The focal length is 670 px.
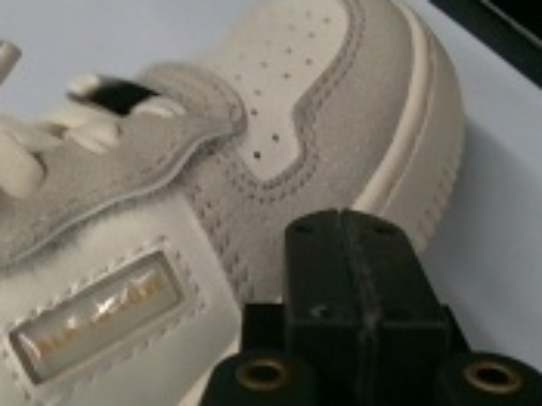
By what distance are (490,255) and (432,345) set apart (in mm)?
89

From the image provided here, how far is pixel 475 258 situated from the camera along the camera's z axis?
6.23 inches

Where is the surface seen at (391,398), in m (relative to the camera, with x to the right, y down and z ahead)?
(0.014, 0.023, 0.078)

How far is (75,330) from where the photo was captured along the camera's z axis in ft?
0.307

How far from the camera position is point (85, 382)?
92mm

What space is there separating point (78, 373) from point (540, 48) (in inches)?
5.48

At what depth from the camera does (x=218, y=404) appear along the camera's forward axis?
0.220ft

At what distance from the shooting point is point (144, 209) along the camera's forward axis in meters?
0.100

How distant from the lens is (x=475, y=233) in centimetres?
16.1

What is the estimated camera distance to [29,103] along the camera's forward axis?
208mm

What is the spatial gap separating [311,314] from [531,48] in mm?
126

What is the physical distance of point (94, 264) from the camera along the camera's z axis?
0.331ft

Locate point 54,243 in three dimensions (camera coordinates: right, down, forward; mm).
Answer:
(-37, 7, 116)

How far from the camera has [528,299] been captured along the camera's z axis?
0.497 feet

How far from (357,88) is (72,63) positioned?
118mm

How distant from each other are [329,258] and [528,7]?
0.119 meters

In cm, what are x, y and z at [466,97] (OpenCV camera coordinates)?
(5.2, -2.8, 18.1)

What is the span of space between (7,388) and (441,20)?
6.17 inches
